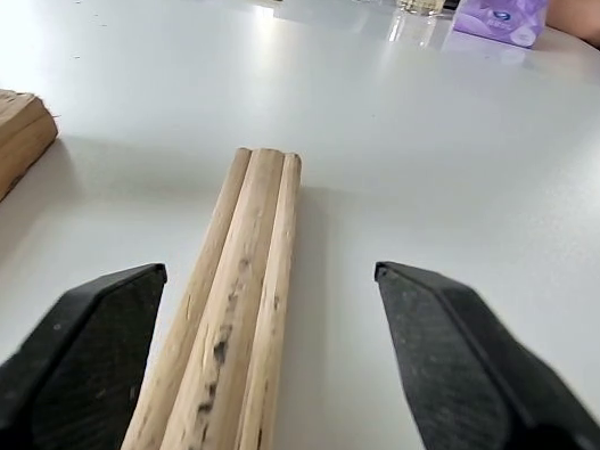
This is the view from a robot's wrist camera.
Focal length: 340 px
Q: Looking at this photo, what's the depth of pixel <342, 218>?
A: 18.2 cm.
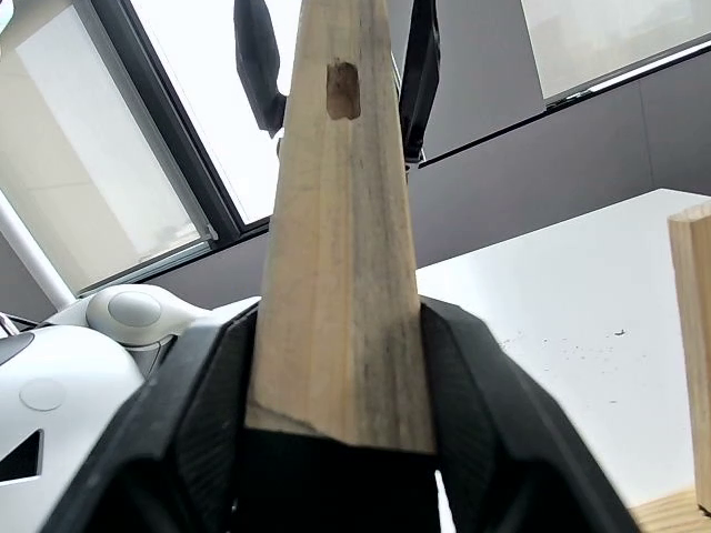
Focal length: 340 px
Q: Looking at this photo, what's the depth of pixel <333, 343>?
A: 7.8 cm.
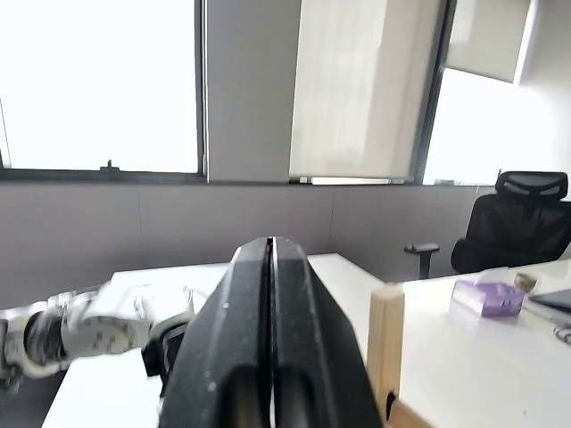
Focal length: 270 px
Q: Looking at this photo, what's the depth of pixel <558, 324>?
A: 60.7 cm.
